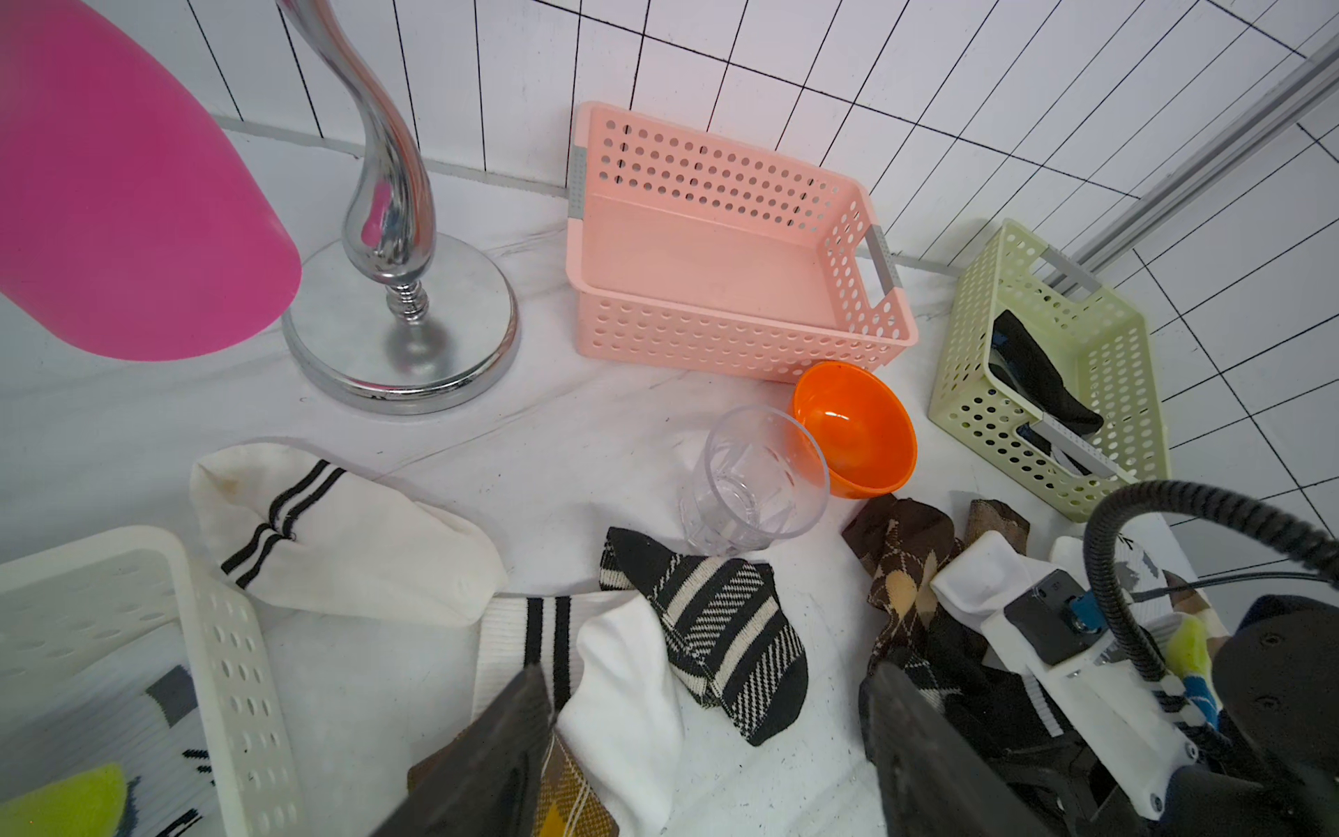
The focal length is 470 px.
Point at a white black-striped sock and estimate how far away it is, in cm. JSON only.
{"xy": [732, 640], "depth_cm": 29.6}
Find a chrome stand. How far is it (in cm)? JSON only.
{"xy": [402, 356], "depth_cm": 31.0}
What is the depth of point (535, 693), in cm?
8.9
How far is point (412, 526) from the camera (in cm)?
27.3
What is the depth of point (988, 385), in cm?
41.7
